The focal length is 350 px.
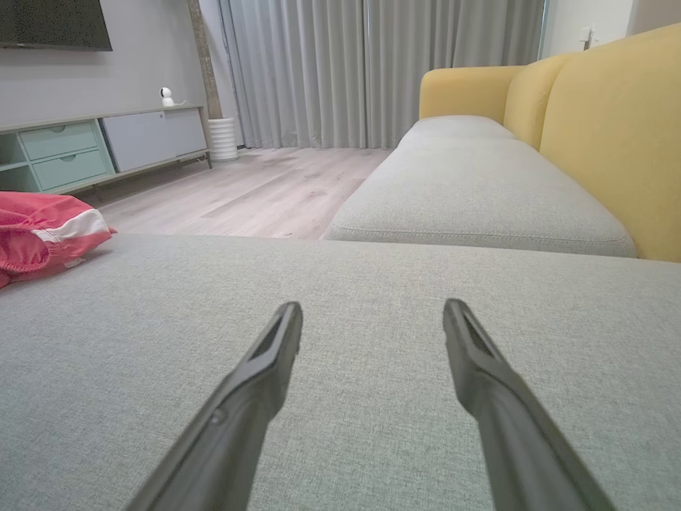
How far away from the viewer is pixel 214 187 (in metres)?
2.52

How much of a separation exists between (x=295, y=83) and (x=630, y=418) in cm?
404.9

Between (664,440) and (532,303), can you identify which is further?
(532,303)

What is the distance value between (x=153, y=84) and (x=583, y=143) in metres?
3.10

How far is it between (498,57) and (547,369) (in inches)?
144.98

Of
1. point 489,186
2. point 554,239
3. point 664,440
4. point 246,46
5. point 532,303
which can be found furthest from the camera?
point 246,46

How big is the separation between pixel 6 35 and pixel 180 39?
1475mm

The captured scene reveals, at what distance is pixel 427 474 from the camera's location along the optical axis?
6.72 inches

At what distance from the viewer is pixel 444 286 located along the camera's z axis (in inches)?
13.05

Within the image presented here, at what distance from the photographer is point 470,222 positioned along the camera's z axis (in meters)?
0.60

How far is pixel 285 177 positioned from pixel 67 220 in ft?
7.39

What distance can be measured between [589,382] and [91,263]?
0.54m

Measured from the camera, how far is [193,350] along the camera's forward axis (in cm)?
27.5

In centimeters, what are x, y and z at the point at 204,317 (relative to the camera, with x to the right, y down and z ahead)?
(-12.0, 5.5, 31.4)

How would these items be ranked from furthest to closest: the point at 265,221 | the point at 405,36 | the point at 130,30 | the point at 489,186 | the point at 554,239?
the point at 405,36 → the point at 130,30 → the point at 265,221 → the point at 489,186 → the point at 554,239

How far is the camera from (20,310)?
36.2 cm

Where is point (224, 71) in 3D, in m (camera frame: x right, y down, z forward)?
(-1.164, -1.856, 3.757)

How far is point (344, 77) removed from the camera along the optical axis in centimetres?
357.7

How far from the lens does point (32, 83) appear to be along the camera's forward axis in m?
2.12

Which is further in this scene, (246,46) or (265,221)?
(246,46)

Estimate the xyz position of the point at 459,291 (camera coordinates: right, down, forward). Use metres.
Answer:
(0.112, 0.034, 0.322)

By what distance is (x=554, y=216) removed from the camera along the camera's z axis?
0.58m

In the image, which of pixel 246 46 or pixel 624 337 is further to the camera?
pixel 246 46
